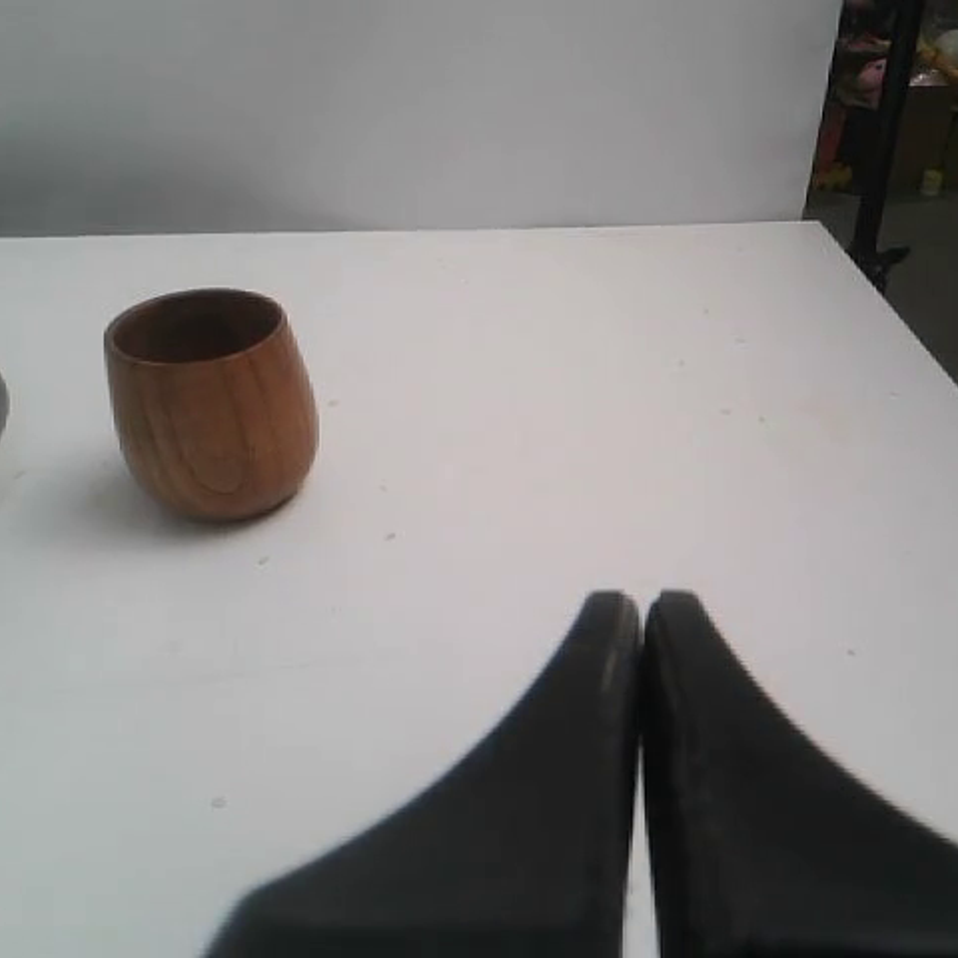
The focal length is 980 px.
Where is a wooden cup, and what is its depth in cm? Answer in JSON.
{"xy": [210, 384], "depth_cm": 37.5}
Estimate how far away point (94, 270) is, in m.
0.610
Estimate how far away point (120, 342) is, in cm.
38.7
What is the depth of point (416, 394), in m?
0.509
